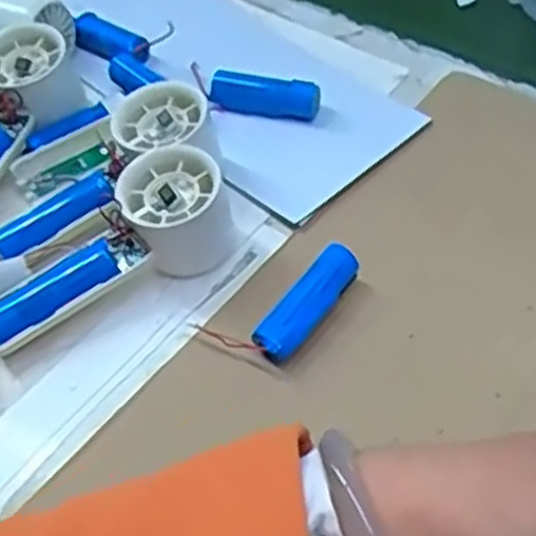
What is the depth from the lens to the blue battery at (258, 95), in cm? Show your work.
Edges: (209, 88), (320, 104)
True size across the view ≈ 7.6 cm
Size in the image = √((320 - 209)² + (104 - 88)²) = 112 px
Focal length ≈ 810 px
Distance = focal length × true size / size in the image = 810 × 7.6 / 112 = 55.0 cm
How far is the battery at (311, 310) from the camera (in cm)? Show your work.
Edges: (351, 251), (263, 353)
True size across the view ≈ 7.3 cm
Size in the image = √((351 - 263)² + (353 - 251)²) = 135 px
Distance = focal length × true size / size in the image = 810 × 7.3 / 135 = 43.8 cm
